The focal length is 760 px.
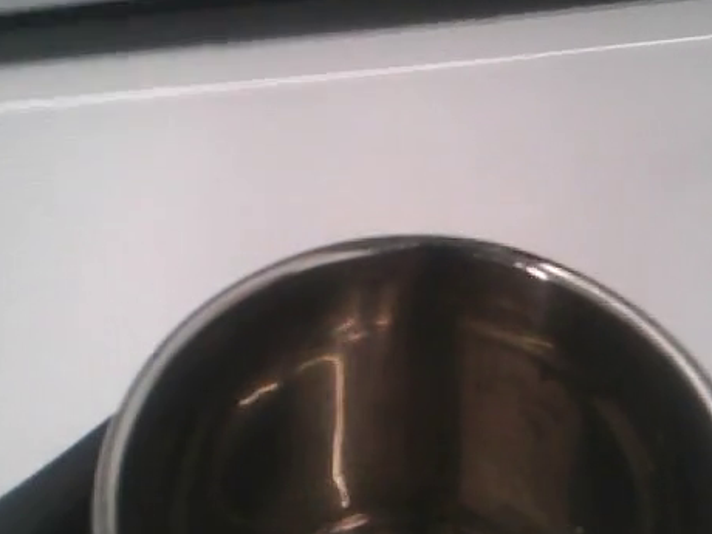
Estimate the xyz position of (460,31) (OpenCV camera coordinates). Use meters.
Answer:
(0.112, -0.252, 0.804)

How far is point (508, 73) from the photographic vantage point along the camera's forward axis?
76.6cm

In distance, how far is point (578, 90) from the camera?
76.8 centimetres

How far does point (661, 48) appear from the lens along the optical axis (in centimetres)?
79.2

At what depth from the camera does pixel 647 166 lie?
740 mm

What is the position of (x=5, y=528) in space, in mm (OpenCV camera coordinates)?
(-36, 27, 82)

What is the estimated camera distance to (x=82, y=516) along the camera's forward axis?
0.086 m

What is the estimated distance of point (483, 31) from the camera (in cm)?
80.5

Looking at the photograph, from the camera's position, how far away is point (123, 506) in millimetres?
94

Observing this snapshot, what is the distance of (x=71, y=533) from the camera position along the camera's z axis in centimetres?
8.4

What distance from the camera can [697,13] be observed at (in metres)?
0.818
